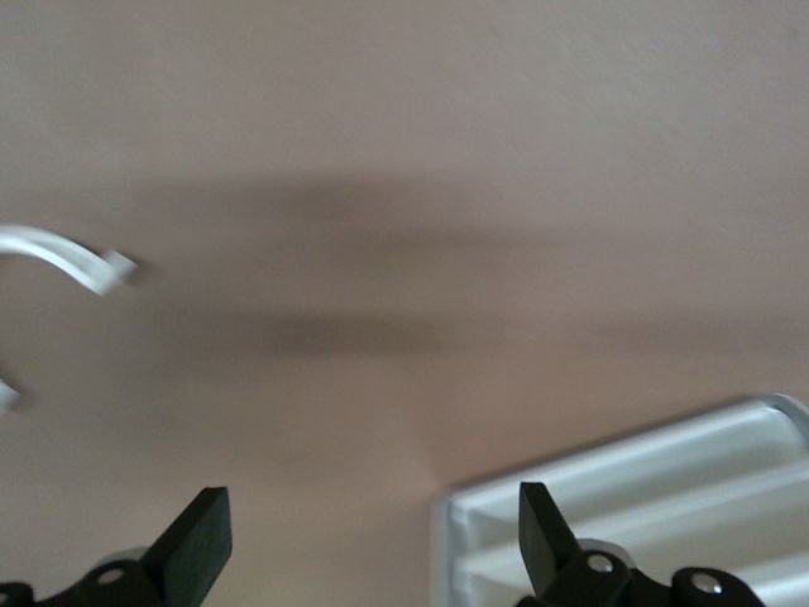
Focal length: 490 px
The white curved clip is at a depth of 35.7cm.
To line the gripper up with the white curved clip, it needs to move 21.9cm to the left.
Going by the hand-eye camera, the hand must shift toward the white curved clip up.
